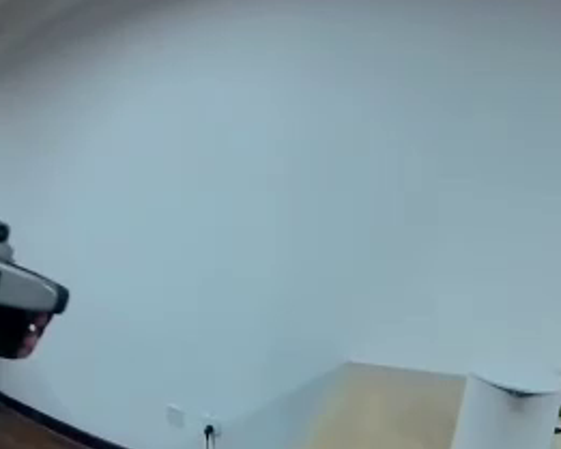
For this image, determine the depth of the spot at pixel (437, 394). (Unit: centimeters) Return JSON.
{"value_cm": 76.0}

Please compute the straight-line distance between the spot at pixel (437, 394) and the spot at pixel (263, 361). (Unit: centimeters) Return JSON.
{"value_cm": 66.2}

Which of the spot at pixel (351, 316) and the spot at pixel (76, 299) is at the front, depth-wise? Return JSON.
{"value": "spot at pixel (351, 316)"}

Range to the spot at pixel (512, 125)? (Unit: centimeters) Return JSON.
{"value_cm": 93.7}

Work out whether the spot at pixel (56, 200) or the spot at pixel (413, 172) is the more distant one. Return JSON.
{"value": "spot at pixel (56, 200)"}

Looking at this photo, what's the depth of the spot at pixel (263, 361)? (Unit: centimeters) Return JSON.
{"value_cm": 116.5}

